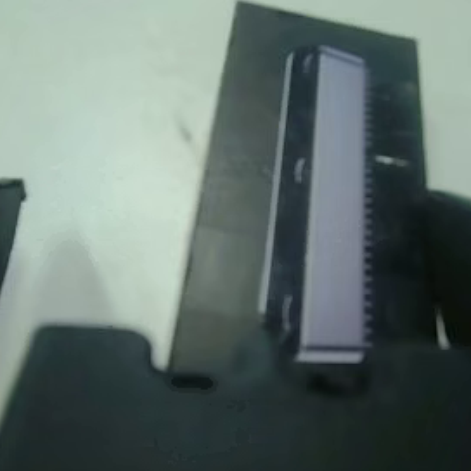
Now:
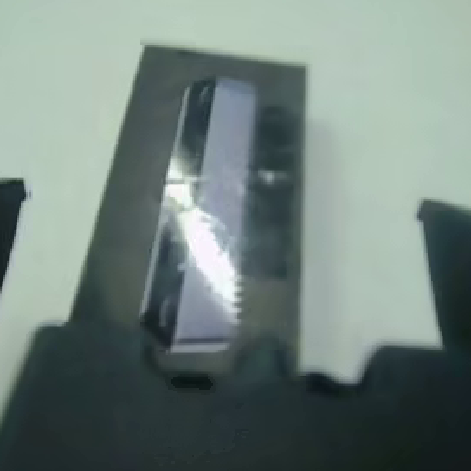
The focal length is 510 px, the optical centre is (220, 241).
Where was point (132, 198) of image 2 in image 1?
moved
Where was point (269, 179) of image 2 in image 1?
moved
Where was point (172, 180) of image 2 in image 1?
moved
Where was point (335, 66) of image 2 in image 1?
hidden
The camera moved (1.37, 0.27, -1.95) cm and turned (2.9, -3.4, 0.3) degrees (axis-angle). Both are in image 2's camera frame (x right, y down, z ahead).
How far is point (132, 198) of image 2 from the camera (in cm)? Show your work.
Same point in image 1: it moved, so can't triangulate
Depth ≈ 13.0 cm
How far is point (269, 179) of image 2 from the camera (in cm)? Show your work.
Same point in image 1: it moved, so can't triangulate
Depth ≈ 13.6 cm
